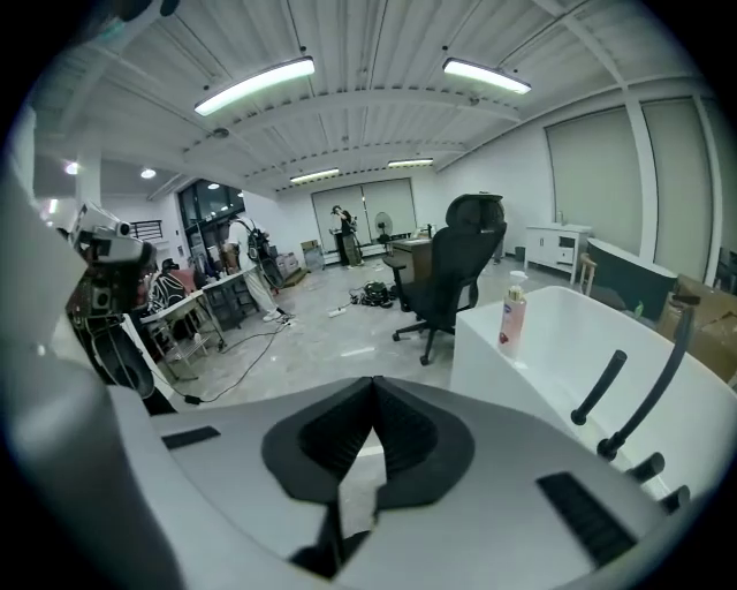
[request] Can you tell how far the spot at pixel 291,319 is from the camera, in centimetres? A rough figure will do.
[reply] about 227 centimetres
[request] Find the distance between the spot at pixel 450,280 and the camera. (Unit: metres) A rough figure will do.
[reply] about 0.89 metres
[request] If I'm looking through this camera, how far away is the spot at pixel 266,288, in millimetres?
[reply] about 2288 millimetres
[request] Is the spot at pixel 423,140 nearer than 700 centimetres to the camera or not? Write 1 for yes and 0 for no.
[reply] 1
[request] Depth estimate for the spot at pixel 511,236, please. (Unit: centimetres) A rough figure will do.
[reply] about 298 centimetres
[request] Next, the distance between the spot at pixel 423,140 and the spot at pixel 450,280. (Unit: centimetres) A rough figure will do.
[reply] about 414 centimetres
